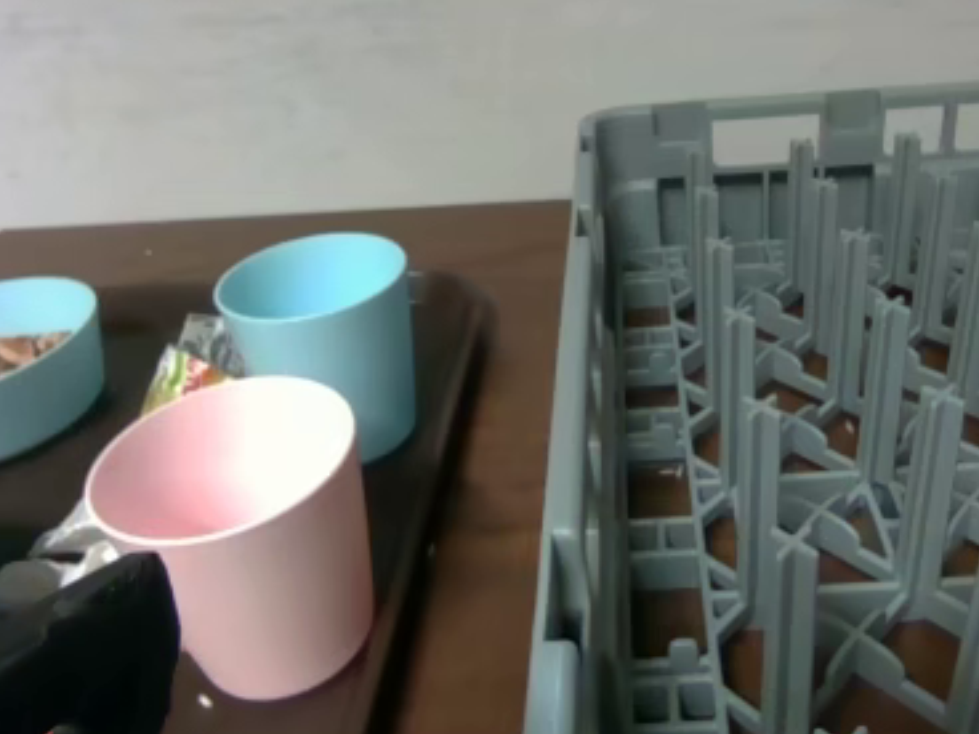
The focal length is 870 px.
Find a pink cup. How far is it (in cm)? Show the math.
Position in the image: (222, 488)
Edge pixels: (178, 399), (355, 652)
Apparent size = sqrt((355 - 178)**2 + (652 - 399)**2) = 309 px
True size ~ 10.0 cm
Depth = focal length * true size / apparent size = 870 * 10.0 / 309 = 28.2 cm
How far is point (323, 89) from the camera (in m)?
0.594
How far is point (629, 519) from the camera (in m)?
0.326
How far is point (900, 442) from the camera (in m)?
0.346
